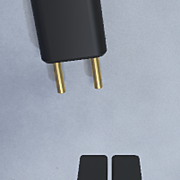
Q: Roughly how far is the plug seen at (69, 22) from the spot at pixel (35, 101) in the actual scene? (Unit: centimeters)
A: roughly 5.3cm
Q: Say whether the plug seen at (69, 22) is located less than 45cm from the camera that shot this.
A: Yes
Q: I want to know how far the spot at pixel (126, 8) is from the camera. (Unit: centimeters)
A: Estimated at 20.0cm.
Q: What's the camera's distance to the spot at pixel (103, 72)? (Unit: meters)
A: Somewhere near 0.212m.
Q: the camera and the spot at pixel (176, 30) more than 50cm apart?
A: No
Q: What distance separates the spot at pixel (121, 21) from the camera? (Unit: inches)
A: Looks like 8.0in.
